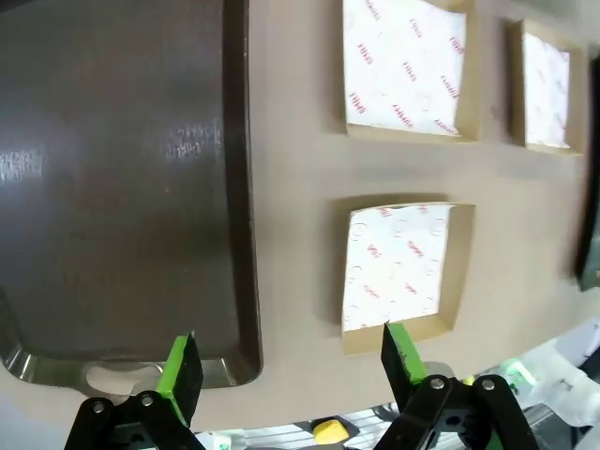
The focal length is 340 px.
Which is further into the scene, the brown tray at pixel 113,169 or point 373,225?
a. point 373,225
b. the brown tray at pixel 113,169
a.
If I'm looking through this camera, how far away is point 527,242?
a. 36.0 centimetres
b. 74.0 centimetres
a.
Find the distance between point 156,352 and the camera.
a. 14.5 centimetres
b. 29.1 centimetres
b.
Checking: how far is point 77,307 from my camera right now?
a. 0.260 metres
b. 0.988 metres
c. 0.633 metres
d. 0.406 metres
a.
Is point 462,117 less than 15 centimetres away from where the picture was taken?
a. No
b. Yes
a.
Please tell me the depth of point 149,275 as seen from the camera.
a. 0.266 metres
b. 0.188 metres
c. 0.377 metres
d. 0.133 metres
a.
